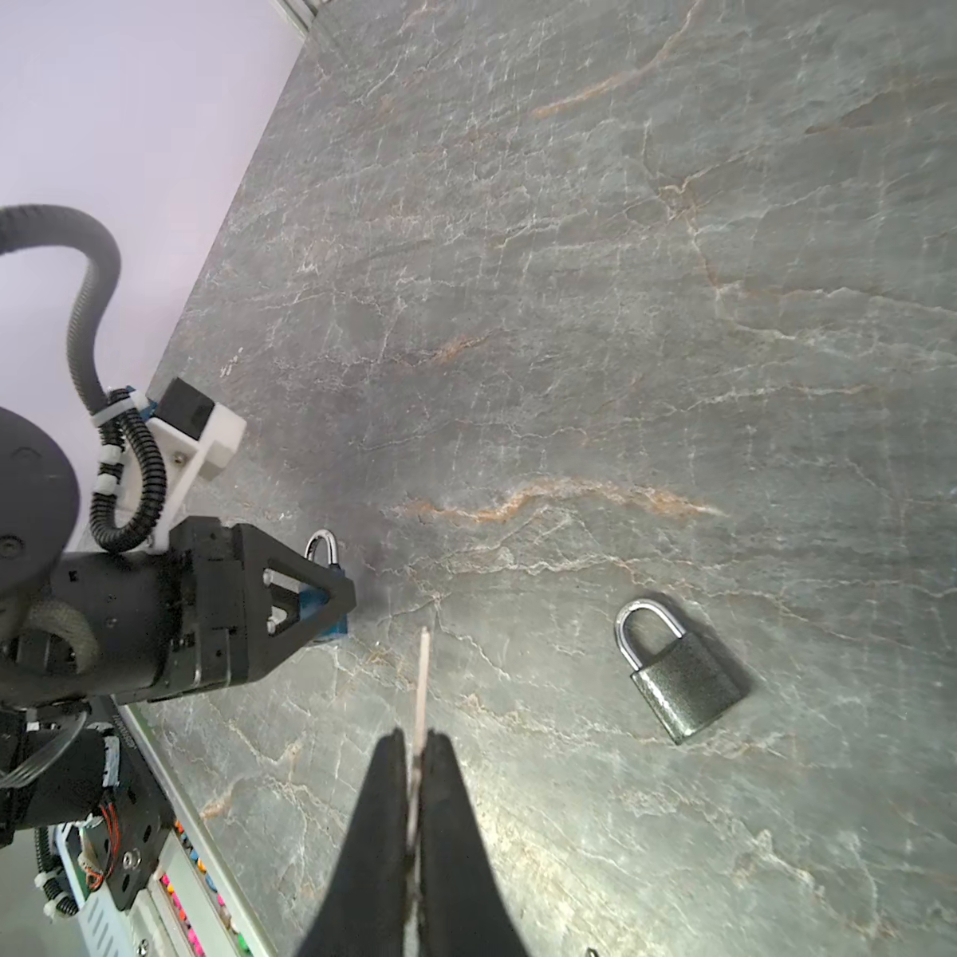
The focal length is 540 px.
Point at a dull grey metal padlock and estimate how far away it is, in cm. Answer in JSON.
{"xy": [682, 675], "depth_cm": 21.3}
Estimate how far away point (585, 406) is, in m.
0.284
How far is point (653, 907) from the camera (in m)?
0.206
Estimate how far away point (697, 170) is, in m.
0.285
